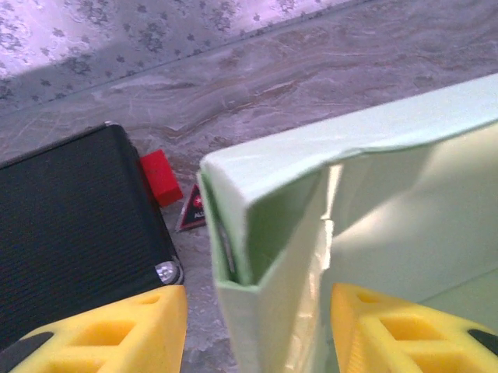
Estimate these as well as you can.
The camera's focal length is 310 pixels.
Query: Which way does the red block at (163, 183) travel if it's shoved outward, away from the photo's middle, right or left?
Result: Left.
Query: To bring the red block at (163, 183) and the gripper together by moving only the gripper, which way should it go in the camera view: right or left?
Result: Left.
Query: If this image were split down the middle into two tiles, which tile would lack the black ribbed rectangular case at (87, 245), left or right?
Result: Right.
